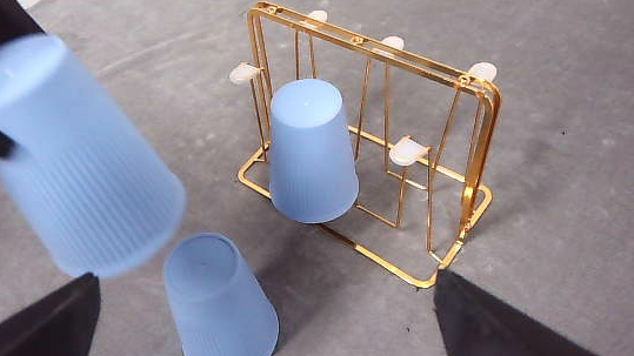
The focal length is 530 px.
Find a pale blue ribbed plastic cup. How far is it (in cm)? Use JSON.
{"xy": [97, 193], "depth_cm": 23.9}
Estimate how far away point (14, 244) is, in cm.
55.0
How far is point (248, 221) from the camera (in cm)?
52.8
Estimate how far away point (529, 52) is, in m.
0.63
